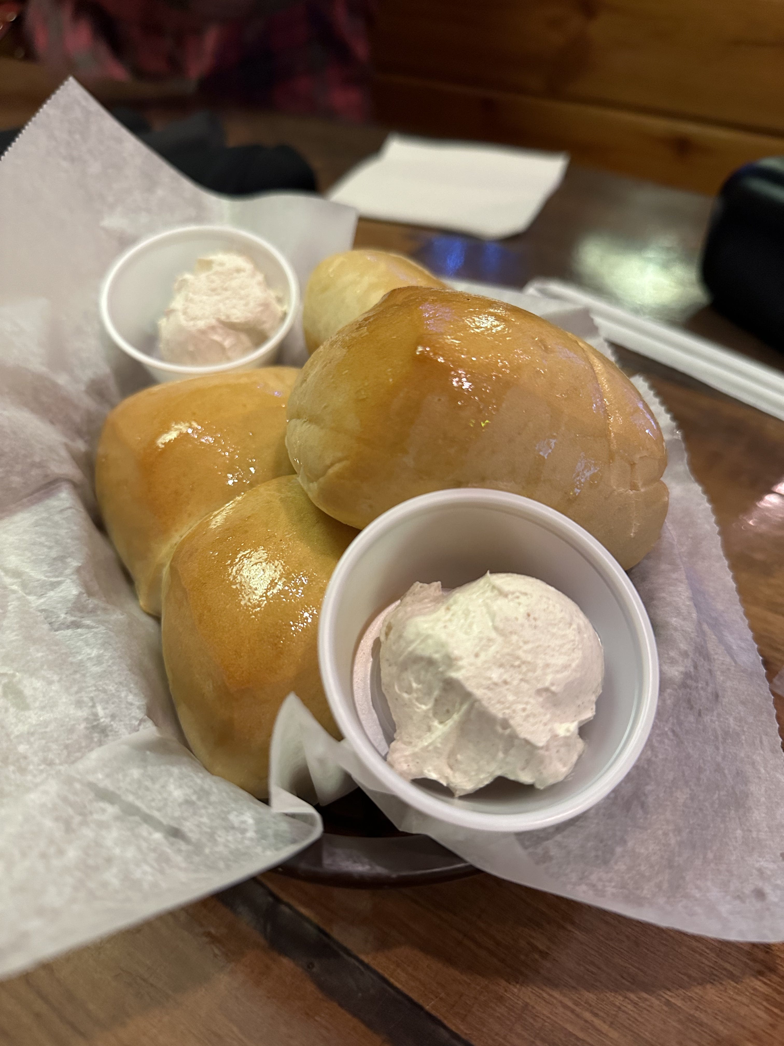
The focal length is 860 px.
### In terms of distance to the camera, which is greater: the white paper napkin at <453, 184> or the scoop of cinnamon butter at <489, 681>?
the white paper napkin

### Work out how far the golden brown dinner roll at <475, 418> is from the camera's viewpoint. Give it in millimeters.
approx. 176 mm

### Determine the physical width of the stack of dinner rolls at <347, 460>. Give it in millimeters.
approx. 112 mm

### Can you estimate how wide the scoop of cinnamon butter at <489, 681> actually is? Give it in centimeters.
approx. 4.1 cm

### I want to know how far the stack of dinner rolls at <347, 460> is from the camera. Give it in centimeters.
approx. 18.1 cm

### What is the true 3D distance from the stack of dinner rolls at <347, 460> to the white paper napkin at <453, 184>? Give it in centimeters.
approx. 25.5 cm

